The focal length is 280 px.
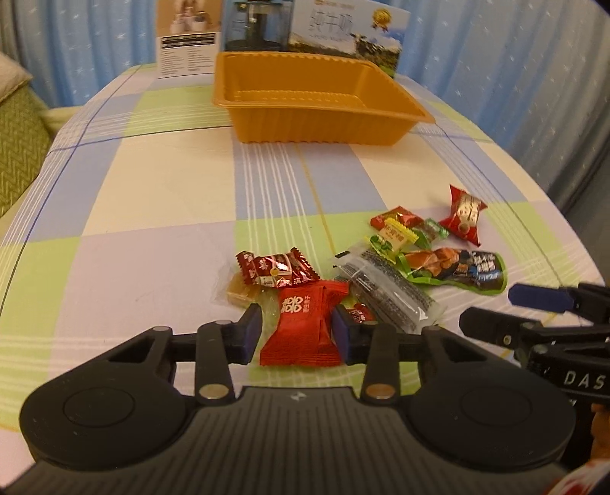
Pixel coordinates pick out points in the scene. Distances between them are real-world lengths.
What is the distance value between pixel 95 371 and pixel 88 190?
0.871 feet

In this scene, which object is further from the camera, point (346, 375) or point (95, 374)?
point (346, 375)

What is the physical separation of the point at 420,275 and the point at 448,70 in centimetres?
87.4

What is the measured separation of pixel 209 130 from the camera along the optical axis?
334mm

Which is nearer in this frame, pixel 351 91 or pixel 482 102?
pixel 351 91

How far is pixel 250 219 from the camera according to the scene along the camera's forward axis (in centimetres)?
24.3

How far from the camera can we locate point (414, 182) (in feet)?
1.047

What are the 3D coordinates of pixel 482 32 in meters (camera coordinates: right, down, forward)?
(0.588, -0.667, 0.573)

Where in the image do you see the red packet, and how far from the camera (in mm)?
[305,323], 160 mm

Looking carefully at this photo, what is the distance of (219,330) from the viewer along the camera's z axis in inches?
3.72

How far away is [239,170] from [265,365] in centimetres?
20.1

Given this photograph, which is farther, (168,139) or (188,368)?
(168,139)

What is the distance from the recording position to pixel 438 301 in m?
0.210

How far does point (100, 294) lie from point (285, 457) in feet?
0.645

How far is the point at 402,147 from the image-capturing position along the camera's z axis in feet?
1.225

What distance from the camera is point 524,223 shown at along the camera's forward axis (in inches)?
12.04

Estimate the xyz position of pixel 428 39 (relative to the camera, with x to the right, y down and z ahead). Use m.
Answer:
(0.403, -0.624, 0.645)

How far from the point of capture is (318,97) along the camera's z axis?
433mm
